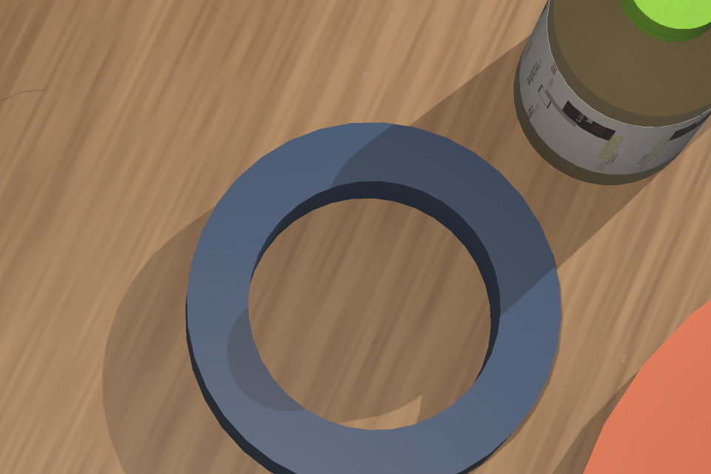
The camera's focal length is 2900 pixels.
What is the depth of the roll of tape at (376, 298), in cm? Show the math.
True span ≈ 11.2 cm
Edge pixels: (187, 298), (559, 298)
Span in pixels = 559 − 187 = 372 px
Depth = focal length × true span ÷ span in pixels = 2900 × 11.2 ÷ 372 = 87.3 cm
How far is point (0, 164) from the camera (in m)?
0.90
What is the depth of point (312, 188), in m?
0.88
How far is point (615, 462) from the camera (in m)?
0.87
